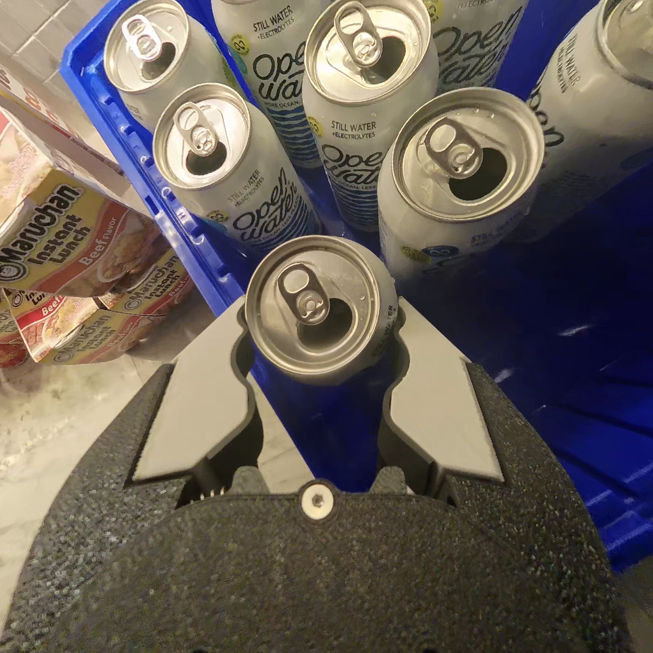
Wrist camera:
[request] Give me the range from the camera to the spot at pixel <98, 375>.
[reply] 0.398 m.
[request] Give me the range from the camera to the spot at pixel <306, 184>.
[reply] 0.248 m.
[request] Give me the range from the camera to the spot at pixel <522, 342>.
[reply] 0.207 m.
